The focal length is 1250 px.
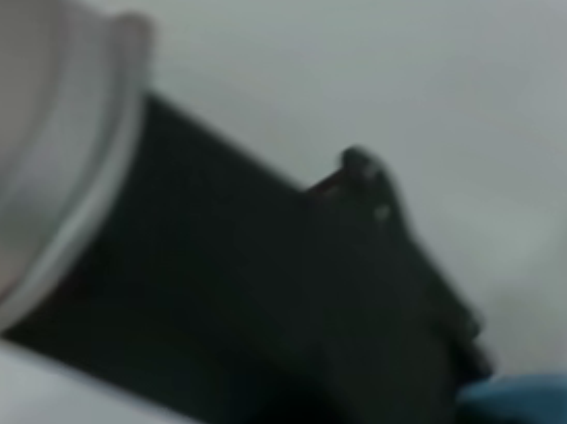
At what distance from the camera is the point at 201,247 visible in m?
0.227

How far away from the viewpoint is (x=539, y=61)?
0.462 metres

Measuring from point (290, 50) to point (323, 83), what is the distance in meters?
0.029

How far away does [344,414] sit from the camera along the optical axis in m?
0.256

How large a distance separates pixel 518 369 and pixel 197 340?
187mm

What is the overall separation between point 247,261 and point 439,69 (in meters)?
0.264

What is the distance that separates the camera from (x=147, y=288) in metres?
0.222

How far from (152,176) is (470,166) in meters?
0.249

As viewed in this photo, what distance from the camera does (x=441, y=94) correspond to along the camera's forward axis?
1.558 ft

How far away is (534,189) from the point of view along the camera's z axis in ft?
1.413

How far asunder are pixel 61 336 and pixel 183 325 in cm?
2.2

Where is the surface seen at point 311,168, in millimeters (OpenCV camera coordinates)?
(11, -17, 484)

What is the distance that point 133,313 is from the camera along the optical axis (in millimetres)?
224

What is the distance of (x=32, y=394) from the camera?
48.3cm

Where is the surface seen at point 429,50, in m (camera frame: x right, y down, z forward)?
(0.057, -0.064, 0.491)

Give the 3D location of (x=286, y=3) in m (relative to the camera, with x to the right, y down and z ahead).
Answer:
(0.001, -0.091, 0.546)

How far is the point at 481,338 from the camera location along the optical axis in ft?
1.335
